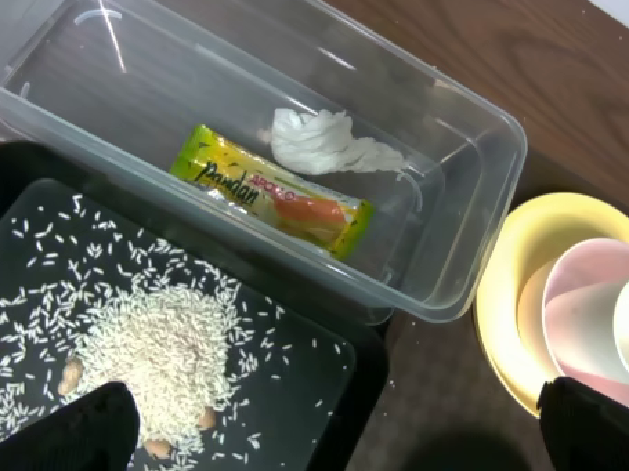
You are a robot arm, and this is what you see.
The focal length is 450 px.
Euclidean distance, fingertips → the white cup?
25.5 cm.

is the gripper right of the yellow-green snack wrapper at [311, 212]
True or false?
True

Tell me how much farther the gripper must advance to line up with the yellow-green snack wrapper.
The yellow-green snack wrapper is 21.7 cm ahead.

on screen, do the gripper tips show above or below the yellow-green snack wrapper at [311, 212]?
The gripper tips appear below the yellow-green snack wrapper at [311, 212] in the camera image.

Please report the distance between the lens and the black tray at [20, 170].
That's 27.8 cm.

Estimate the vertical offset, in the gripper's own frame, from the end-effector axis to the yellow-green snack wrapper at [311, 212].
It's 4.4 cm down.

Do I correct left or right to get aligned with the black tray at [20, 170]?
Left for the black tray at [20, 170].

